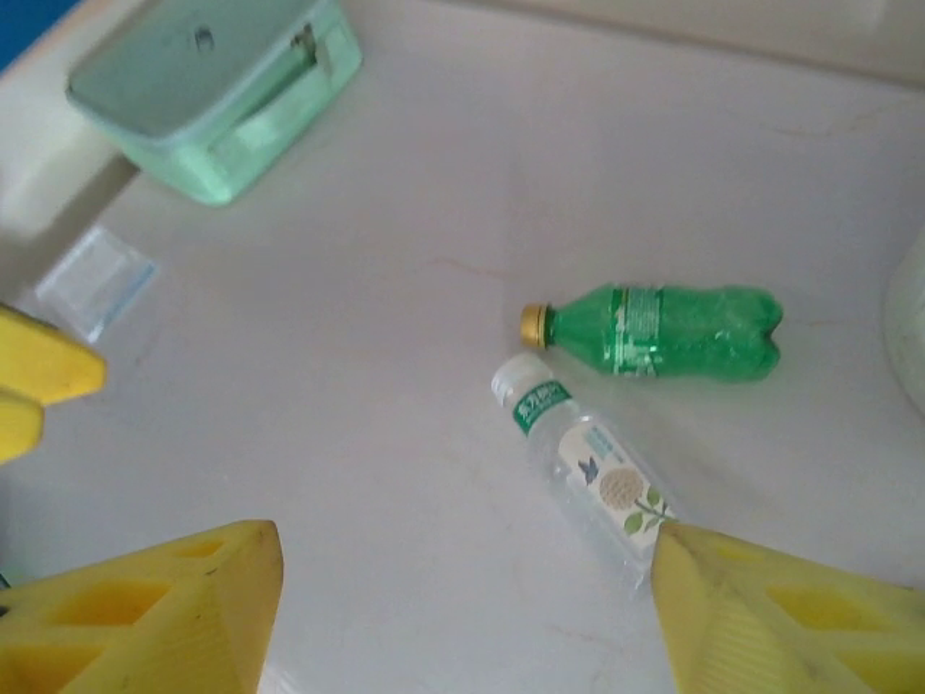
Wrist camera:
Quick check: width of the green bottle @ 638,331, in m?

It measures about 0.055m.

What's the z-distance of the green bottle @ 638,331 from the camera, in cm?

I'd say 35.0cm.

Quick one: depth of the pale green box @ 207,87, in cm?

Around 52.7cm.

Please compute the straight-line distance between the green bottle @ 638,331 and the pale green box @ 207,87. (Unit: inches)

It comes to 17.9in.

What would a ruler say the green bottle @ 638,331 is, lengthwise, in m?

I'd guess 0.154m.

